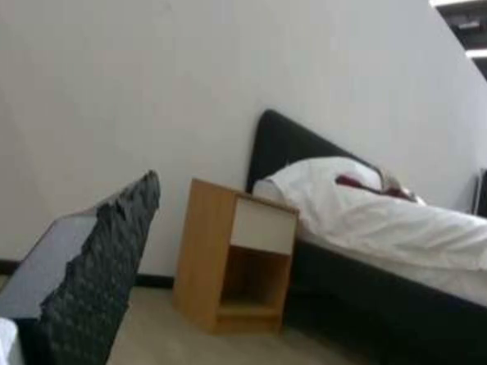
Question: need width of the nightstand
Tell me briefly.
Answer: That'd be about 0.46 metres.

